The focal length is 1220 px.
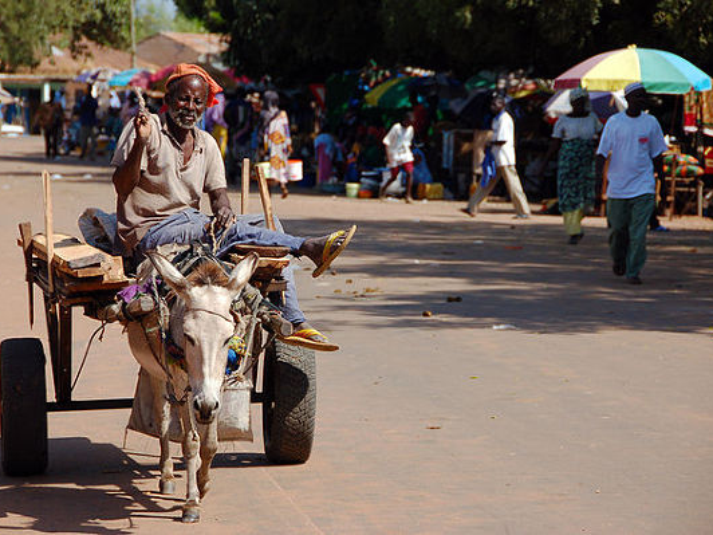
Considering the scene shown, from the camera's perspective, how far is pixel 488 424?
746 cm

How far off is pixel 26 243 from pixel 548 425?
10.7ft

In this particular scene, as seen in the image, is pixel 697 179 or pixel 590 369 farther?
pixel 697 179

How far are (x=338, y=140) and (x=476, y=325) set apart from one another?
2053 centimetres

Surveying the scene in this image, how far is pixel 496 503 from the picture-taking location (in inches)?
230

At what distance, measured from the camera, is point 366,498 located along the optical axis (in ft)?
19.5

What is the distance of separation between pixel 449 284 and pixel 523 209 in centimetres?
879

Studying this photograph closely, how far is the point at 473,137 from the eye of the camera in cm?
2637

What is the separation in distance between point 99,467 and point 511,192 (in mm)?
16043

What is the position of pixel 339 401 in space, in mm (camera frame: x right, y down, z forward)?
(-112, 892, 8132)

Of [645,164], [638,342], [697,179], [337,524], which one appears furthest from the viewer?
[697,179]

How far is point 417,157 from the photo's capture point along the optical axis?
2651 cm

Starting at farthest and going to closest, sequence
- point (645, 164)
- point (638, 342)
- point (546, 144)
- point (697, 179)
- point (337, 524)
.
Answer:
1. point (546, 144)
2. point (697, 179)
3. point (645, 164)
4. point (638, 342)
5. point (337, 524)

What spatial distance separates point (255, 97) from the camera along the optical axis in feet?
96.2

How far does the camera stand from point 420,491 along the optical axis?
6.06 m

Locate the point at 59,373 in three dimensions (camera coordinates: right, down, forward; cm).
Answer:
(-161, 57, 659)

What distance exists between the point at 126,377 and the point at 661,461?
3.93 m

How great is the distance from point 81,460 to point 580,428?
2.94 metres

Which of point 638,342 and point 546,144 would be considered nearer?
point 638,342

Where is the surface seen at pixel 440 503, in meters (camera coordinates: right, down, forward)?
(0.40, 1.13, 5.85)

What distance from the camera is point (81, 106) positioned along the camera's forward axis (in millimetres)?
40966

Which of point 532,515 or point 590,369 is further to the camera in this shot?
point 590,369

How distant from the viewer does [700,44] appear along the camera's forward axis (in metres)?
22.6
